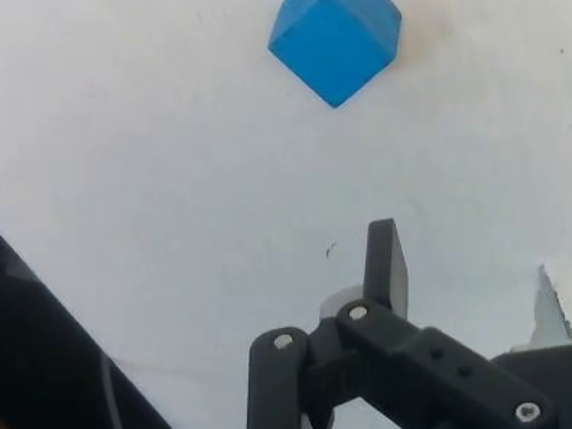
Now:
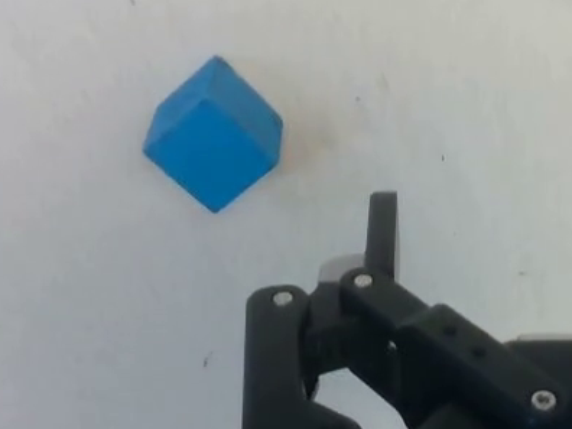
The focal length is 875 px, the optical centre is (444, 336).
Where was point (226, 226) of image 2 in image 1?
[344, 122]
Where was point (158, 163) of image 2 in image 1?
[282, 60]
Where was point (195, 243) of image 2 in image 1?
[316, 136]
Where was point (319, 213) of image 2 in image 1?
[434, 108]
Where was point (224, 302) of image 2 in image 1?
[342, 194]
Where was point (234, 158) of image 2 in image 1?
[353, 53]
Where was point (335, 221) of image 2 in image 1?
[450, 117]
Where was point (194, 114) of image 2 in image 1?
[316, 10]
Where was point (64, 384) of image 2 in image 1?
[197, 266]
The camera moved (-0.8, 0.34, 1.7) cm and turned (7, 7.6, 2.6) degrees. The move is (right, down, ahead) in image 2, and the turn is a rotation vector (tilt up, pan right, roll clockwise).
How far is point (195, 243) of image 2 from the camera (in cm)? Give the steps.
Same point in image 1: (316, 136)
Lens distortion: small
With the camera's turn undone = (316, 136) rotated by (-7, -7.6, -2.6) degrees = (191, 251)
Disparity in y = 251 - 243 = 8 px, too small to triangulate
Estimated depth: about 55.0 cm
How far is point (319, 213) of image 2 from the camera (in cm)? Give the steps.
Same point in image 1: (434, 108)
Lens distortion: small
With the camera's turn undone = (434, 108) rotated by (-7, -7.6, -2.6) degrees = (311, 221)
Disparity in x = 311 - 319 = -8 px, too small to triangulate
Estimated depth: about 54.4 cm
